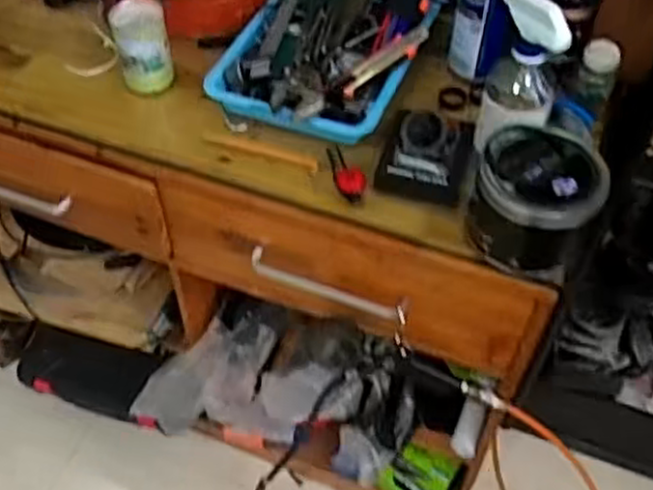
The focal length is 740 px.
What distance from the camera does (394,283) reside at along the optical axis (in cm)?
86.2

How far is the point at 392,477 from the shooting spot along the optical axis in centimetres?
130.9

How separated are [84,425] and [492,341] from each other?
915mm

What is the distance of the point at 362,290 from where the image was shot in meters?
0.902

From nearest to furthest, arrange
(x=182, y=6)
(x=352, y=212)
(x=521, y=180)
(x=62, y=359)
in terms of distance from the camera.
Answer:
(x=521, y=180)
(x=352, y=212)
(x=182, y=6)
(x=62, y=359)

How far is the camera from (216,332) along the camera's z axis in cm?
121.8

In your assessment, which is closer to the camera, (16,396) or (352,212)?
(352,212)

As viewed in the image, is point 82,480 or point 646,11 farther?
point 82,480

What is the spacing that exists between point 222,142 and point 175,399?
553 mm

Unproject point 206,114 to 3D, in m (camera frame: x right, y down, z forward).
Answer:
(-0.170, -0.184, 1.042)

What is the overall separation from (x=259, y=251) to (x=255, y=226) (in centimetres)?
3.4

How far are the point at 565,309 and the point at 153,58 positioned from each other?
756mm

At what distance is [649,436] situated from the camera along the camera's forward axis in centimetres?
136.5

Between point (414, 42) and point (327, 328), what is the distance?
1.232 feet

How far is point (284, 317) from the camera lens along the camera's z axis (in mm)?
1223

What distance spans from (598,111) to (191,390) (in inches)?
30.64

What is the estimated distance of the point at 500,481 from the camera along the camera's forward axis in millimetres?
1467

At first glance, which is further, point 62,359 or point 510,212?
point 62,359

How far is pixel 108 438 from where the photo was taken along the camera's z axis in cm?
146.5

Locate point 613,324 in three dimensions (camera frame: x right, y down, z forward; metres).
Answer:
(0.456, 0.126, 1.203)

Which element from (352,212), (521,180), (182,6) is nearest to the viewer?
(521,180)

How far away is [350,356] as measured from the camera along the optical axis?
944 mm

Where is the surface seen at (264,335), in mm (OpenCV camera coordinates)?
(-101, 147, 1199)
